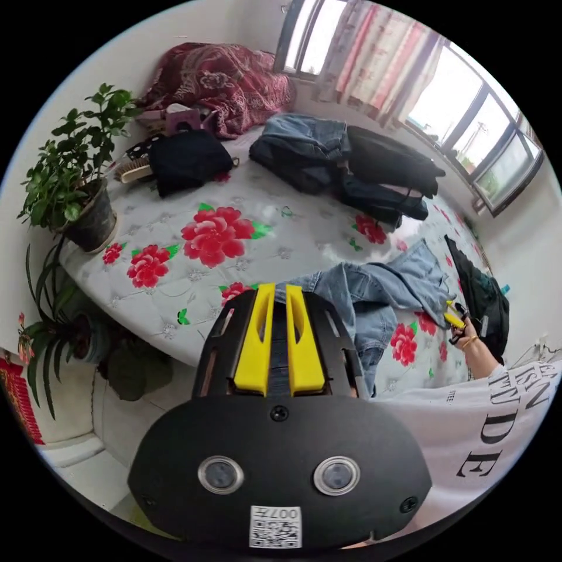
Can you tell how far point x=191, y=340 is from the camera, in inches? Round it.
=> Its depth is about 12 inches.
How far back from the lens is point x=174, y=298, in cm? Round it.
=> It's 33 centimetres away.
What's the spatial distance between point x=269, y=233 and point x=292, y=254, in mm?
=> approx 90 millimetres
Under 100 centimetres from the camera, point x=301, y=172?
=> Yes
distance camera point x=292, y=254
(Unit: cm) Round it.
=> The depth is 44 centimetres.
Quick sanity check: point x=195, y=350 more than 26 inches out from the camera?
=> No
